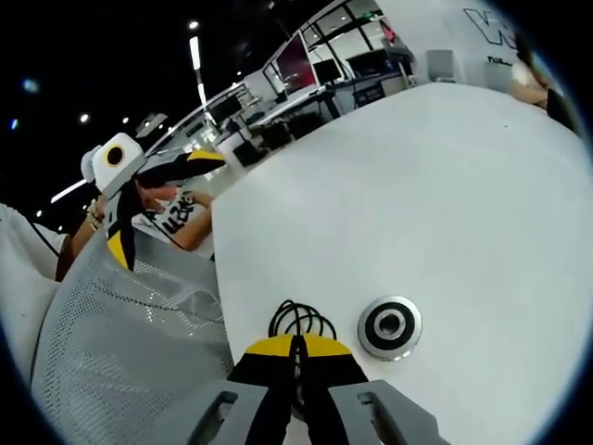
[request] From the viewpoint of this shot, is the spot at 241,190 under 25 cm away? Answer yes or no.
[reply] no
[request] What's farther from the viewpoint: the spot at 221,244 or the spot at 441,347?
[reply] the spot at 221,244
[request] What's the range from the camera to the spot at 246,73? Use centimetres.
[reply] ~371.8 cm
